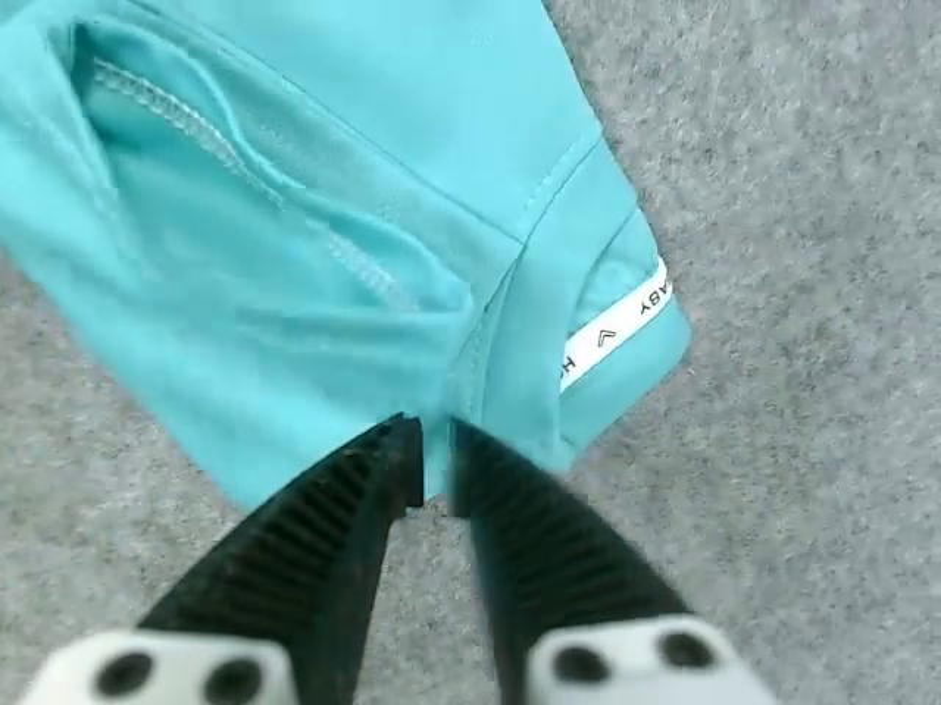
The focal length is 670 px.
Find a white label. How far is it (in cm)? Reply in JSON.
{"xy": [615, 337], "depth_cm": 17.3}
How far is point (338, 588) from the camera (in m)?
0.089
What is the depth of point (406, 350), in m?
0.158
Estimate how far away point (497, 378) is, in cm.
16.4
